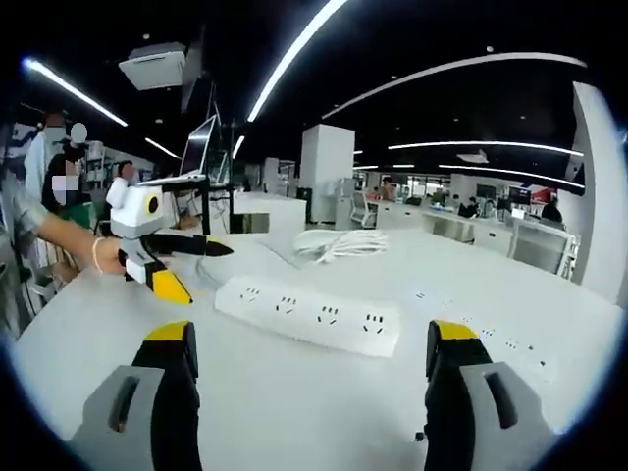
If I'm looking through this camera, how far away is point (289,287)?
about 0.238 m
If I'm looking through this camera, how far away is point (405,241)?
about 0.633 m
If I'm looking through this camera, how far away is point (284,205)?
about 2.076 m
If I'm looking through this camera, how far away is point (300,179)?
about 5.065 m
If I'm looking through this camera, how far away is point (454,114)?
about 2.498 m
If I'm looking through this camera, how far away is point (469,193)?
about 3.706 m
